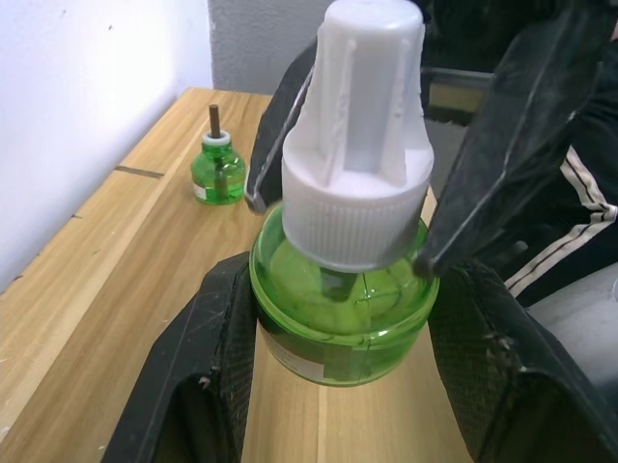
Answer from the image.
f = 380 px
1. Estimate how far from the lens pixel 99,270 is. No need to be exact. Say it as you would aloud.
ten inches
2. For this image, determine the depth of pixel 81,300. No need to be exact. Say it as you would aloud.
nine inches
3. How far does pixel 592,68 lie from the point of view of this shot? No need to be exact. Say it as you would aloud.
three inches
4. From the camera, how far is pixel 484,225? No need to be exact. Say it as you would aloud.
three inches
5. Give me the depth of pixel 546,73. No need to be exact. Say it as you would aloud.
three inches
